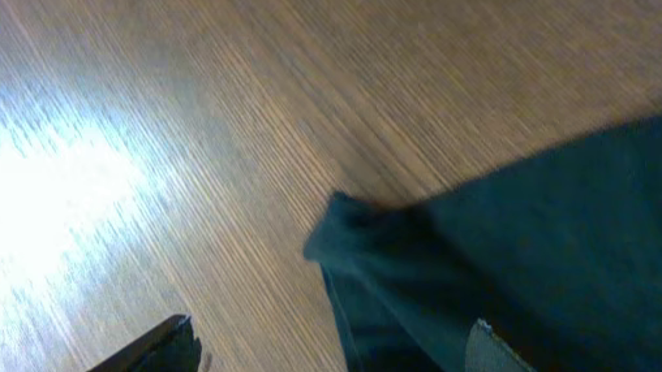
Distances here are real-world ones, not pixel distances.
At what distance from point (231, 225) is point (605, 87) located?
0.594 feet

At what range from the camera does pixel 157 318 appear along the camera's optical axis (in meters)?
0.212

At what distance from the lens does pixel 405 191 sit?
19.3 centimetres

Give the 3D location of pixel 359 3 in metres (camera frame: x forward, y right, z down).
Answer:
(0.208, 0.014, -0.091)

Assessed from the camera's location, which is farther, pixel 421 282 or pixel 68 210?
pixel 68 210

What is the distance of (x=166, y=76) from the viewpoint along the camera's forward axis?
225 millimetres

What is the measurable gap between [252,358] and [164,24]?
0.180 meters

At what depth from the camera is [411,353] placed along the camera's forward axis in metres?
0.185

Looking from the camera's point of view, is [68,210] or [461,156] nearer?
[461,156]

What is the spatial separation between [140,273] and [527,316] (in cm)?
18.5

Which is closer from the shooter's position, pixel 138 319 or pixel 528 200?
pixel 528 200

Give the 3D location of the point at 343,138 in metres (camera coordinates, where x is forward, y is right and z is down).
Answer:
(0.202, 0.006, -0.023)

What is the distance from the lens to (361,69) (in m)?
0.204

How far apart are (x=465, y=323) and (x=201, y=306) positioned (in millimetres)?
124

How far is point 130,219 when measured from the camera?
220mm

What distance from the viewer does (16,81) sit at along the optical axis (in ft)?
0.808

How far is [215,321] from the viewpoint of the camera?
20.5 centimetres

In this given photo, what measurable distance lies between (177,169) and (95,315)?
0.088m

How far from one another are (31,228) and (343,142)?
0.180 meters

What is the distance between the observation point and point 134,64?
23.0 cm

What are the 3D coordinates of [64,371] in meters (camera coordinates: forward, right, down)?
(0.220, -0.140, 0.097)

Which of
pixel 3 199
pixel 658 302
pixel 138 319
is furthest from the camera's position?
pixel 3 199

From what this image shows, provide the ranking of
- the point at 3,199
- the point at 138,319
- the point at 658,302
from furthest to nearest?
the point at 3,199, the point at 138,319, the point at 658,302
